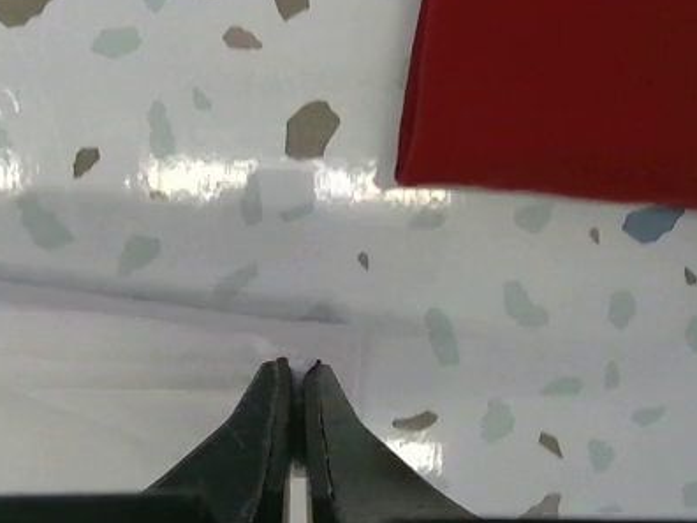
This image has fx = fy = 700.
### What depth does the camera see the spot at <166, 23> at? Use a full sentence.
As far as I can tell, the spot at <166, 23> is 7.9 inches from the camera.

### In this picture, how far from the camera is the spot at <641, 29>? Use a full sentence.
The spot at <641, 29> sits 7.7 inches from the camera.

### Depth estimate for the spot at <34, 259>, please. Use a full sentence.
Along the camera's viewing axis, the spot at <34, 259> is 7.9 inches out.

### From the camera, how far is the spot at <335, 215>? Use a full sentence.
Seen from the camera, the spot at <335, 215> lies at a depth of 8.3 inches.

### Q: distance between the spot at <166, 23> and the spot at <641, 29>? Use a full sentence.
In the real scene, the spot at <166, 23> and the spot at <641, 29> are separated by 5.2 inches, point to point.

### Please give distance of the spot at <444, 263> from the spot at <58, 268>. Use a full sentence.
From the spot at <444, 263> to the spot at <58, 268> it is 4.6 inches.

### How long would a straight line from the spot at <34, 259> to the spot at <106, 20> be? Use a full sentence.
A string stretched from the spot at <34, 259> to the spot at <106, 20> would measure 2.9 inches.

